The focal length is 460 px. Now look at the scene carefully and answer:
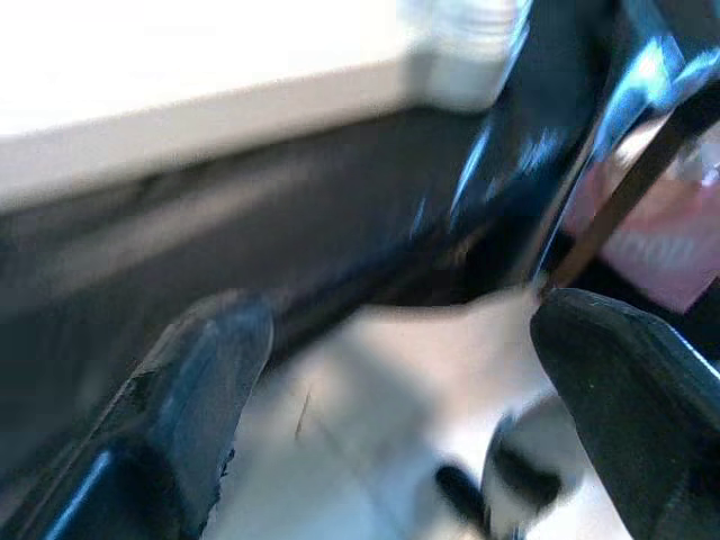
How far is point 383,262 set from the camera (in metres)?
0.209

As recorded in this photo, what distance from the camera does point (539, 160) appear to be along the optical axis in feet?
0.864

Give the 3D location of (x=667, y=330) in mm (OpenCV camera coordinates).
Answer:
(51, 11, 76)

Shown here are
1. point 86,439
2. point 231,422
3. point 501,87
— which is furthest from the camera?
point 501,87

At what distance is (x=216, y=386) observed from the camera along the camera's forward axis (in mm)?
74

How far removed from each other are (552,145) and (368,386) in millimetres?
669

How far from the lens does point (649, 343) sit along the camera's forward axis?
0.070 m

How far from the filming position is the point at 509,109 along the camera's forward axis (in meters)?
0.272

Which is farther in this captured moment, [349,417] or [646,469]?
[349,417]

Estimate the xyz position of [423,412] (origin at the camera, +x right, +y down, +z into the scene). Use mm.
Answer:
(108, 268, 845)

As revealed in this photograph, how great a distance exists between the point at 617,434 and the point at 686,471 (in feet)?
0.043

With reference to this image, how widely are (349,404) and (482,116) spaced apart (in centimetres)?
68.3

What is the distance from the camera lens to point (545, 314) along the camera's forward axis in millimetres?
101

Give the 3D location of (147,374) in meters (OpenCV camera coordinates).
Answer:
(-0.032, 0.016, 0.068)

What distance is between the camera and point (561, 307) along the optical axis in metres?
0.093

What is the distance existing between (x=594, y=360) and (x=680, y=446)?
21 mm

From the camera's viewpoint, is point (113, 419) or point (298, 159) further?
point (298, 159)

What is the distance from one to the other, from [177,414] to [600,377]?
6.9 centimetres

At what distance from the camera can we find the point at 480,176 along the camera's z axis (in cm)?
24.6

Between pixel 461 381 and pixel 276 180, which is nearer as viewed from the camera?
pixel 276 180

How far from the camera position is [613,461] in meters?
0.076

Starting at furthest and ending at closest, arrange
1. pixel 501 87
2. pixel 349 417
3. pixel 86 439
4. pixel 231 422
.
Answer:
pixel 349 417 > pixel 501 87 > pixel 231 422 > pixel 86 439
